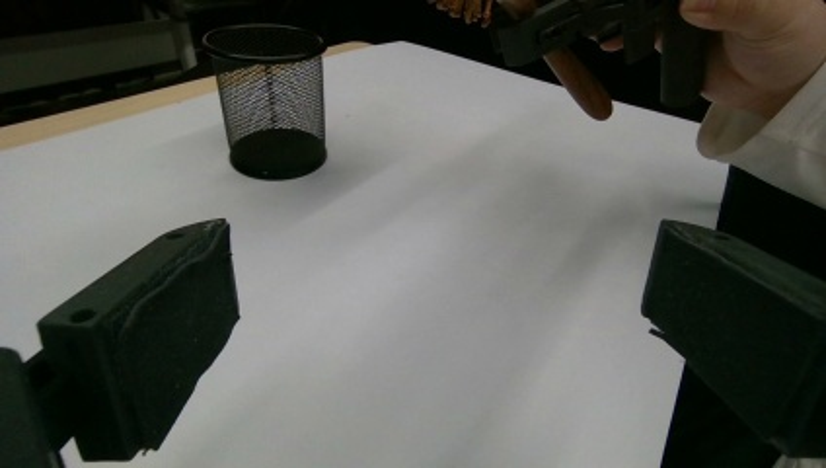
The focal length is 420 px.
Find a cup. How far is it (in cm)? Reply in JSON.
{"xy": [267, 129], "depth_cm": 32.0}
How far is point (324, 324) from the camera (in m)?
0.240
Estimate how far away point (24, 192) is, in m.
0.306
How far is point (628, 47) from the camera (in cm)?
24.0
